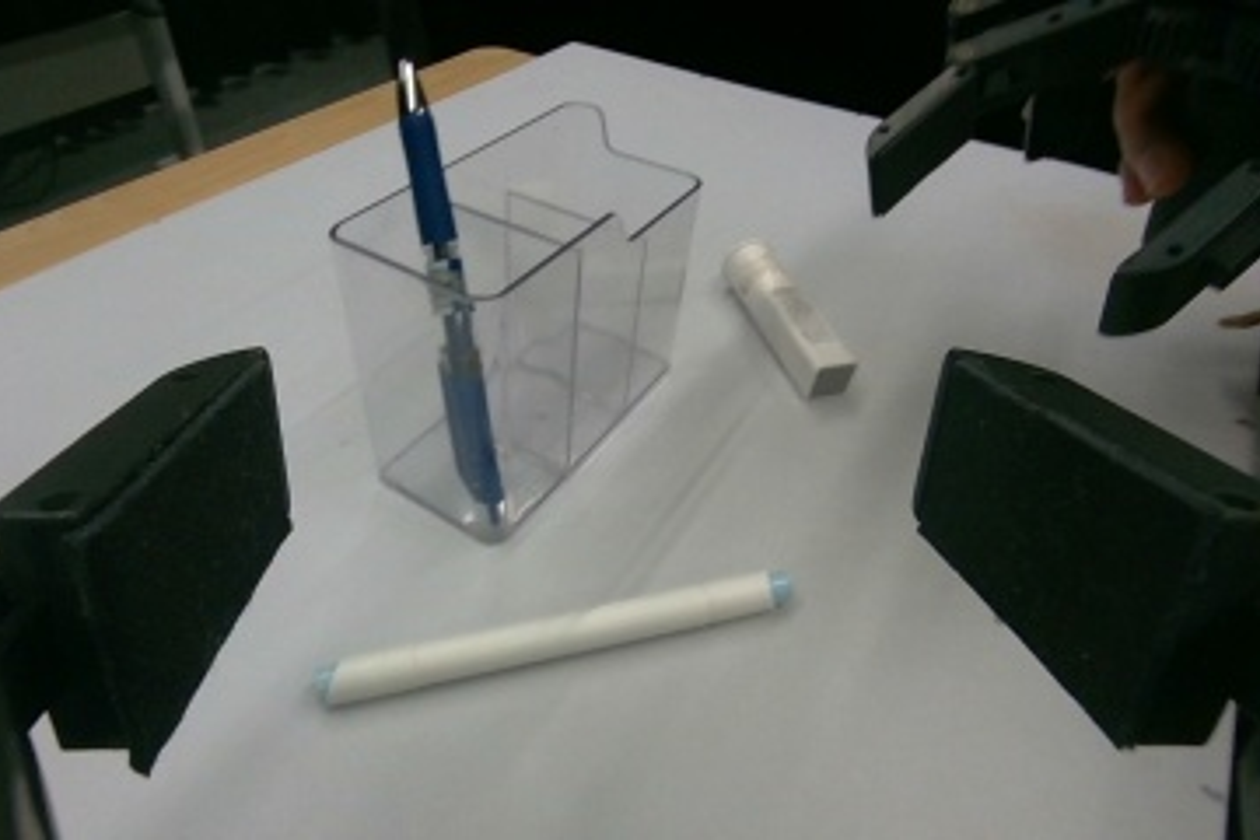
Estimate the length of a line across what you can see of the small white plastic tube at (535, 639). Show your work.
Physical size ≈ 14.7 cm
Endpoints: (316, 687), (788, 585)
Apparent size = √((788 - 316)² + (687 - 585)²) = 483 px
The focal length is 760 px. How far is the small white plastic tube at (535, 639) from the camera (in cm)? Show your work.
Depth = focal length · physical size / apparent size = 760 · 14.7 / 483 = 23.1 cm
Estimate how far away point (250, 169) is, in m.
0.511
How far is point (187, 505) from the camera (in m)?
0.075
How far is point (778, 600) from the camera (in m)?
0.241
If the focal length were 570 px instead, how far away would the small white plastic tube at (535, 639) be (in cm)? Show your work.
Depth = focal length · physical size / apparent size = 570 · 14.7 / 483 = 17.3 cm
